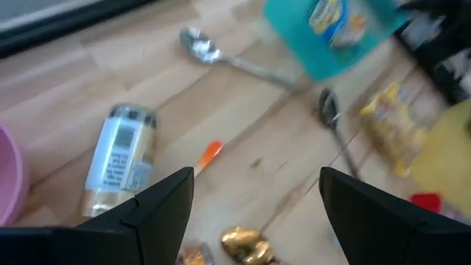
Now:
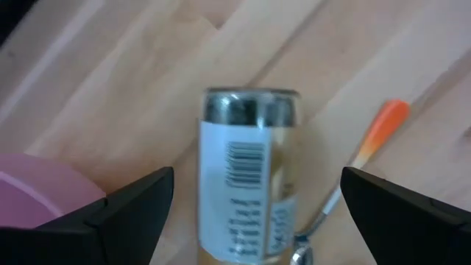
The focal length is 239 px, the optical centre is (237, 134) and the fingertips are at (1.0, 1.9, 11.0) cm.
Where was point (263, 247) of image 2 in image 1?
[124, 183]
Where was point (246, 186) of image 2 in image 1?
[121, 146]
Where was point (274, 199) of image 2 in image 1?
[136, 158]
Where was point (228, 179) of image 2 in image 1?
[113, 142]
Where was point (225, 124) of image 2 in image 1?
[119, 117]
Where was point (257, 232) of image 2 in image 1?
[122, 173]
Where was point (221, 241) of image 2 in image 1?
[100, 178]
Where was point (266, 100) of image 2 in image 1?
[142, 112]
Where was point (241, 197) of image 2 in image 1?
[117, 152]
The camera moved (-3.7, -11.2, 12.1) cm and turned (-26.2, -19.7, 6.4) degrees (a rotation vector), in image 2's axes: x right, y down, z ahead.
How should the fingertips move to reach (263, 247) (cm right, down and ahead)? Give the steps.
In image 1: (124, 183)
Lens distortion: small
With the camera's turn undone = (124, 183) rotated by (26.2, 19.7, -6.4) degrees = (214, 78)
Parallax in y = 78 - 247 = -169 px
Pixels from centre = 78 - 134 = -56 px
Depth = (focal length * move down - pixels from centre * move ahead) / parallax = (239 * (-11.2) - (-56) * 12.1) / (-169) = (-2676.8 - (-677.6)) / (-169) = -1999.2 / (-169) = 11.8 cm
Right of the camera = (x - centre x) * depth / focal length = (263 - 237) * 11.8 / 239 = 1.3 cm
Down from the camera = (y - centre y) * depth / focal length = (247 - 134) * 11.8 / 239 = 5.6 cm
From the fingertips = (right, down, depth) - fingertips = (1.3, 5.6, 11.8) - (1.0, 1.9, 11.0) = (0.3, 3.7, 0.8) cm
Between the fingers? no
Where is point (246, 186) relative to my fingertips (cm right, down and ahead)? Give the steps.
In image 1: (121, 146)
Lens distortion: small
With the camera's turn undone = (121, 146) rotated by (26.2, 19.7, -6.4) degrees = (203, 43)
Parallax in y = 43 - 186 = -143 px
Pixels from centre = 43 - 134 = -91 px
Depth = (focal length * move down - pixels from centre * move ahead) / parallax = (239 * (-11.2) - (-91) * 12.1) / (-143) = (-2676.8 - (-1101.1)) / (-143) = -1575.7 / (-143) = 11.0 cm
Right of the camera = (x - centre x) * depth / focal length = (246 - 237) * 11.0 / 239 = 0.4 cm
Down from the camera = (y - centre y) * depth / focal length = (186 - 134) * 11.0 / 239 = 2.4 cm
From the fingertips = (right, down, depth) - fingertips = (0.4, 2.4, 11.0) - (1.0, 1.9, 11.0) = (-0.6, 0.5, 0.0) cm
Between the fingers? yes
